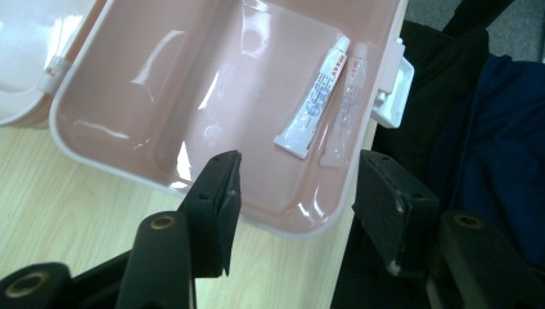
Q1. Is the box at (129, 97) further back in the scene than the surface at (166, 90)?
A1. no

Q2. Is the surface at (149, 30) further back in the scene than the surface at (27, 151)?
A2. no

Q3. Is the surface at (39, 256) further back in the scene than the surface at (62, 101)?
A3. yes

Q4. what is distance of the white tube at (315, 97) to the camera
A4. Somewhere near 26.8 cm.

